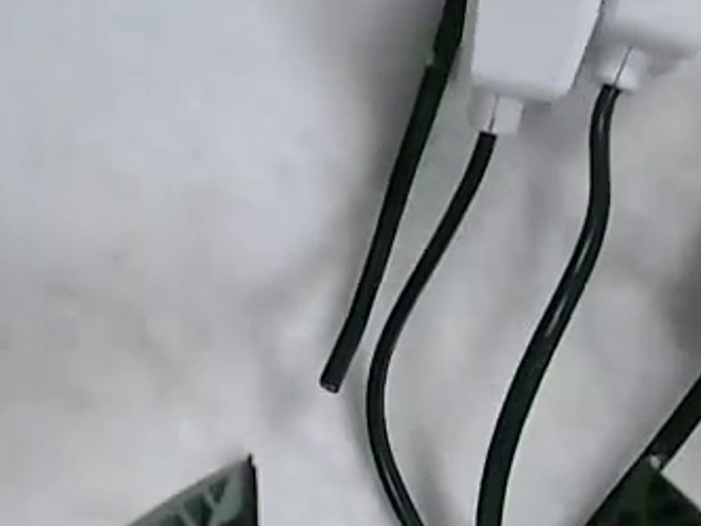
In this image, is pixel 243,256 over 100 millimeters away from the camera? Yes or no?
yes

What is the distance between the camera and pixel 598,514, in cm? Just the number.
19.5

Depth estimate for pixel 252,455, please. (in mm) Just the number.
198

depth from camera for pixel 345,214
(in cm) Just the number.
19.1

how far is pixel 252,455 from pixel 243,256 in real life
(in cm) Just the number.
4.2

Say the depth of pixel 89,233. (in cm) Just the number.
19.3

